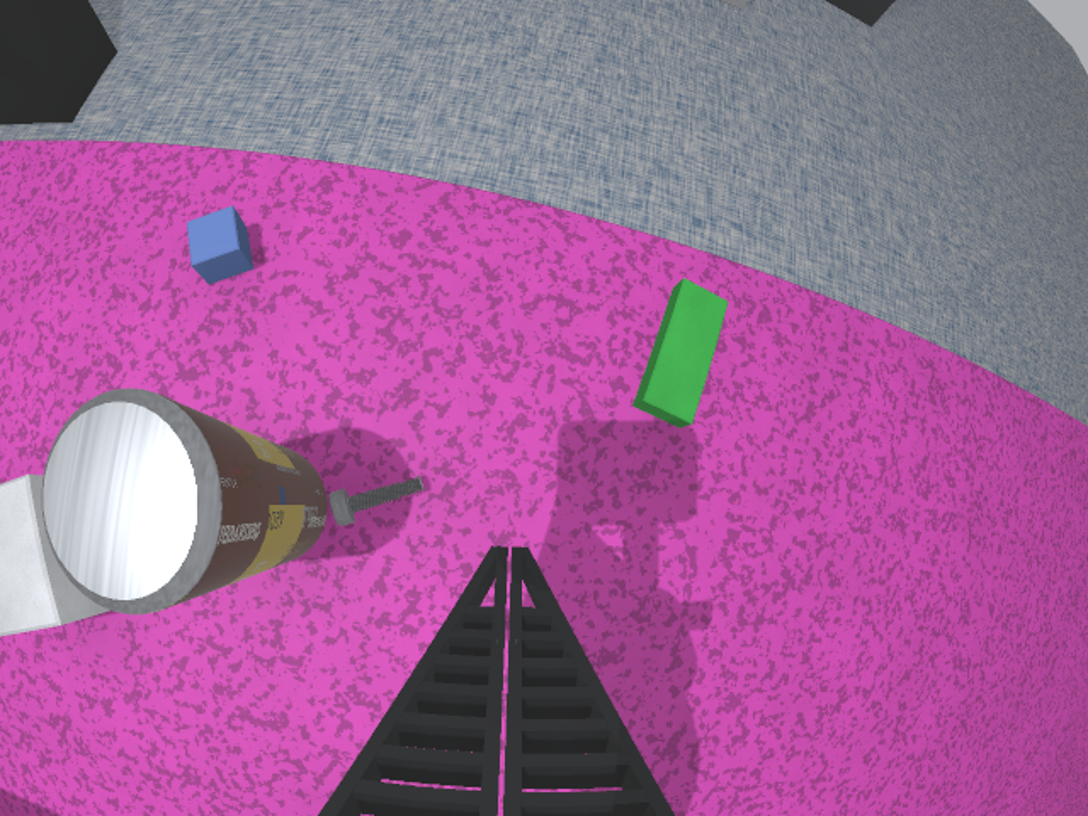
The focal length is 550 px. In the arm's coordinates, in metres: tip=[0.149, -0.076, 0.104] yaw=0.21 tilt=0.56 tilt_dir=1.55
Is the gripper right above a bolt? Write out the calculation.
Bolt: pixel (369, 498)
Where the gripper would land: (471, 530)
Gap right in the image ~ -0.045 m
Gap up in the image ~ 0.012 m
Image right, in the arm's axes = (cos(yaw), sin(yaw)) = (cos(0.21), sin(0.21)) = (0.978, 0.208)
Image up, in the arm's axes = (-sin(yaw), cos(yaw)) = (-0.208, 0.978)
Move = gap right * image right + gap up * image up = -0.045 * (0.978, 0.208) + 0.012 * (-0.208, 0.978) = (-0.047, 0.002) m
Target = tip + move = (0.149, -0.076) + (-0.047, 0.002) = (0.102, -0.074) m
Length of the move = sqrt((-0.047)**2 + 0.002**2) = 0.047 m
Lined up (within 0.02 m)? 0.047 >= 0.02, so no
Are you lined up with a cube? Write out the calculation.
Cube: pixel (11, 563)
Where the gripper would land: (471, 530)
Gap right in the image ~ -0.194 m
Gap up in the image ~ -0.030 m
Image right, in the arm's axes = (cos(yaw), sin(yaw)) = (cos(0.21), sin(0.21)) = (0.978, 0.208)
Image up, in the arm's axes = (-sin(yaw), cos(yaw)) = (-0.208, 0.978)
Move = gap right * image right + gap up * image up = -0.194 * (0.978, 0.208) + (-0.030) * (-0.208, 0.978) = (-0.183, -0.070) m
Target = tip + move = (0.149, -0.076) + (-0.183, -0.070) = (-0.034, -0.146) m
Length of the move = sqrt((-0.183)**2 + (-0.070)**2) = 0.196 m
Lined up (within 0.02 m)? 0.196 >= 0.02, so no
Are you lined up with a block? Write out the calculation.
Block: pixel (682, 354)
Where the gripper would land: (471, 530)
Gap right in the image ~ 0.096 m
Gap up in the image ~ 0.084 m
Image right, in the arm's axes = (cos(yaw), sin(yaw)) = (cos(0.21), sin(0.21)) = (0.978, 0.208)
Image up, in the arm's axes = (-sin(yaw), cos(yaw)) = (-0.208, 0.978)
Move = gap right * image right + gap up * image up = 0.096 * (0.978, 0.208) + 0.084 * (-0.208, 0.978) = (0.076, 0.102) m
Target = tip + move = (0.149, -0.076) + (0.076, 0.102) = (0.225, 0.026) m
Length of the move = sqrt(0.076**2 + 0.102**2) = 0.127 m
Lined up (within 0.02 m)? 0.127 >= 0.02, so no
